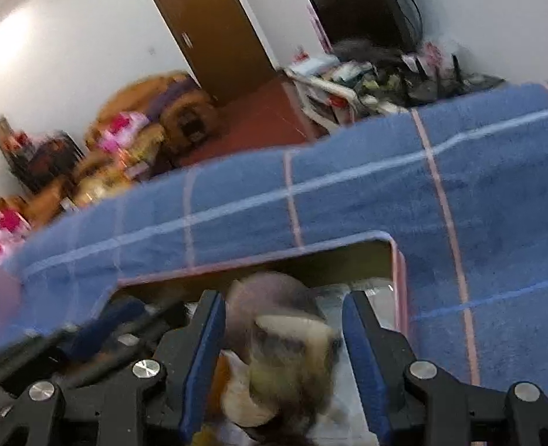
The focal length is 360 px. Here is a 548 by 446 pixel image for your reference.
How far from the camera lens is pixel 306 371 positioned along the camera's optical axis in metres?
0.135

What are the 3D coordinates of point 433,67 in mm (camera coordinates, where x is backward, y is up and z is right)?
(-1114, 552, 570)

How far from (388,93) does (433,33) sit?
14.54 inches

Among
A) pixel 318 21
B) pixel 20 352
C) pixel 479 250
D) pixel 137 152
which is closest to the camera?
pixel 20 352

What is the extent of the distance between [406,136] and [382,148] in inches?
0.65

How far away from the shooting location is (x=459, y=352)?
0.146 meters

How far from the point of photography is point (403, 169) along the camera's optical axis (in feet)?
0.642

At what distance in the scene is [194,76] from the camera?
3.983 meters

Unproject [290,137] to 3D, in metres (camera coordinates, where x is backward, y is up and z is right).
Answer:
(-2.601, 0.629, 0.118)

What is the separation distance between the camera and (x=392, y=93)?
120.1 centimetres

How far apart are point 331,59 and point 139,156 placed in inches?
50.51

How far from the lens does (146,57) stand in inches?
146.38

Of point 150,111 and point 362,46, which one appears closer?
point 362,46

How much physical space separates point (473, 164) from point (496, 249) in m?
0.048

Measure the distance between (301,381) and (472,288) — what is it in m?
0.103

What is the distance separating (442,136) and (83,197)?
7.375 feet

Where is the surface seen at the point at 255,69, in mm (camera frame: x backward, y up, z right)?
(-4148, 1877, -233)

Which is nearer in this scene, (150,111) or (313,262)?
(313,262)

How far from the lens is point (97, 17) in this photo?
3.347 m

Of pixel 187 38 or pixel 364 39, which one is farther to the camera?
pixel 187 38

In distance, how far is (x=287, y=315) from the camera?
0.152m

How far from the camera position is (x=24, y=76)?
3.353 metres

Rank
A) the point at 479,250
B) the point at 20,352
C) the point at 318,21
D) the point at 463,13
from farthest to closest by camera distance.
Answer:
the point at 318,21 → the point at 463,13 → the point at 479,250 → the point at 20,352
